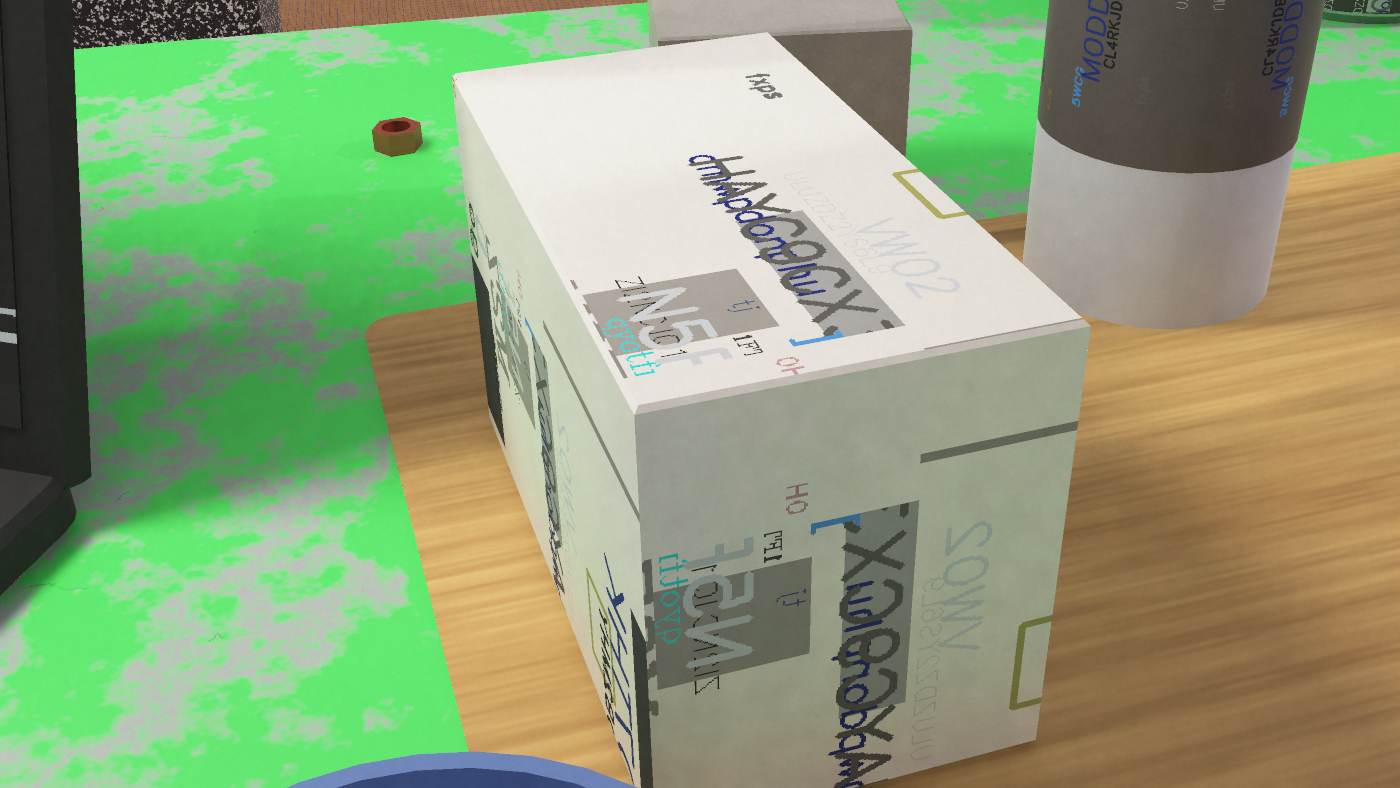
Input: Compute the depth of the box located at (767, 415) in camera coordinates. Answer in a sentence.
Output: Its depth is about 20.1cm.
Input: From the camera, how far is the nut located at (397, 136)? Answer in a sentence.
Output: I'd estimate 45.8cm.
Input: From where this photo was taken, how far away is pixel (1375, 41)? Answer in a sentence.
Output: It's roughly 52.7cm from the lens.
